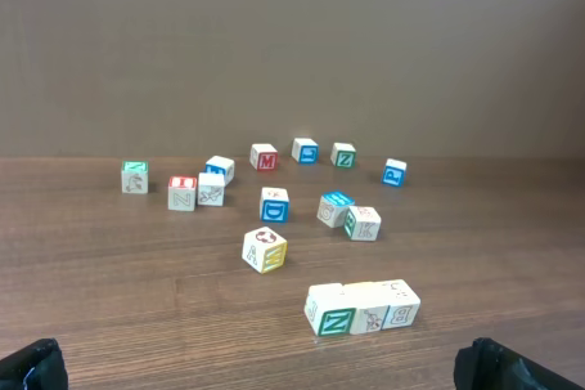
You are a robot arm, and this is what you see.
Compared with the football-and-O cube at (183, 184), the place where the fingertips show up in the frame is lower.
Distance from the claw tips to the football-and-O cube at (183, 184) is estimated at 16 inches.
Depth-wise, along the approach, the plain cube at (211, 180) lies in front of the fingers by 15 inches.
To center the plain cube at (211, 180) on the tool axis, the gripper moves 3 inches left and 4 inches down.
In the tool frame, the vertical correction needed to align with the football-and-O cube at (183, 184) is 4 inches down.
